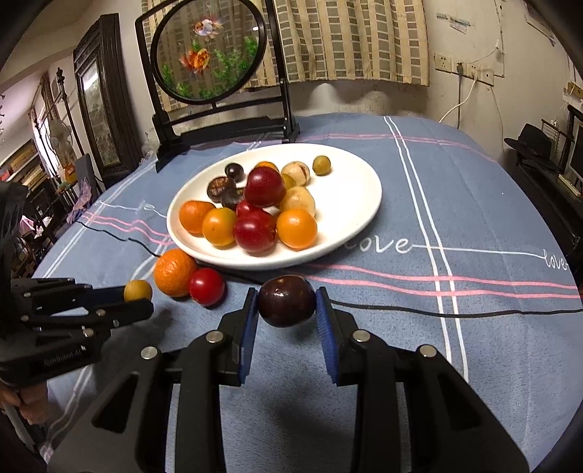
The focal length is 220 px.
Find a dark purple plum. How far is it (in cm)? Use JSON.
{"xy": [286, 301], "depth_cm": 10.6}
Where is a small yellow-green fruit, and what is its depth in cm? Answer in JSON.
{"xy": [137, 291], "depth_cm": 14.0}
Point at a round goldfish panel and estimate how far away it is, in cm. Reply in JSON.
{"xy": [207, 54], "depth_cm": 34.3}
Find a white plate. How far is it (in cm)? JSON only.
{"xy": [364, 189], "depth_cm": 24.1}
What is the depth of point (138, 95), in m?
1.052
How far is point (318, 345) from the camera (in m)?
0.140
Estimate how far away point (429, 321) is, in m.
0.131
